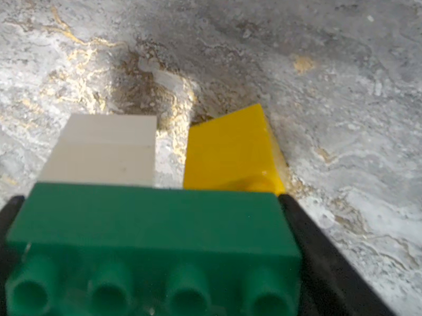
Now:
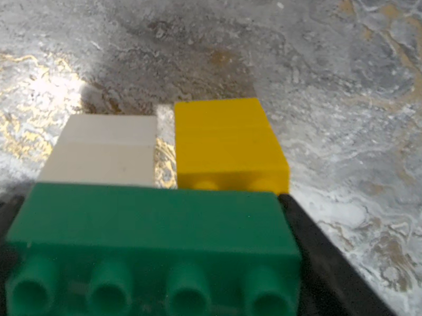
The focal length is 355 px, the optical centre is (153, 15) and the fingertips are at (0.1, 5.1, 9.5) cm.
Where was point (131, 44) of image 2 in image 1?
[218, 41]
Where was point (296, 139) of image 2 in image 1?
[371, 150]
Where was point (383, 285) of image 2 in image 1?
out of view
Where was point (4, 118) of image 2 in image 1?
[92, 97]
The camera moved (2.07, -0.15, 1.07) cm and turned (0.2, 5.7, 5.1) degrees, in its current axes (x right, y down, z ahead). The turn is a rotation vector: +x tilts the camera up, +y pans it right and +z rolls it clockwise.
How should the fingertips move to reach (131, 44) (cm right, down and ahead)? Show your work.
Same point in image 1: (218, 41)
Lens distortion: small
Corrected for the turn = (218, 41) rotated by (-0.2, -5.7, -5.1) degrees = (184, 38)
Disparity in x = 184 − 131 = 53 px
Pixels from centre = 184 − 153 = 31 px
Depth = (focal length × move right − pixels from centre × move ahead) ÷ disparity = (355 × 2.07 − 31 × 1.07) ÷ 53 = (734.85 − 33.17) ÷ 53 = 701.68 ÷ 53 = 13.2 cm
Right of the camera = (x − centre x) × depth ÷ focal length = (131 − 153) × 13.2 ÷ 355 = -0.8 cm
Down from the camera = (y − centre y) × depth ÷ focal length = (44 − 15) × 13.2 ÷ 355 = 1.1 cm
Offset = (right, down, depth) − fingertips = (-0.8, 1.1, 13.2) − (0.1, 5.1, 9.5) = (-0.9, -4.0, 3.7) cm
Between the fingers? no
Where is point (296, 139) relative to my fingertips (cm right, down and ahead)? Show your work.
Same point in image 1: (371, 150)
Lens distortion: small
Corrected for the turn = (371, 150) rotated by (-0.2, -5.7, -5.1) degrees = (336, 127)
Disparity in x = 336 − 296 = 40 px
Pixels from centre = 336 − 153 = 183 px
Depth = (focal length × move right − pixels from centre × move ahead) ÷ disparity = (355 × 2.07 − 183 × 1.07) ÷ 40 = (734.85 − 195.81) ÷ 40 = 539.04 ÷ 40 = 13.5 cm
Right of the camera ≈ 5.4 cm
Down from the camera ≈ 4.4 cm
Offset = (right, down, depth) − fingertips = (5.4, 4.4, 13.5) − (0.1, 5.1, 9.5) = (5.3, -0.7, 4.0) cm
Between the fingers? no
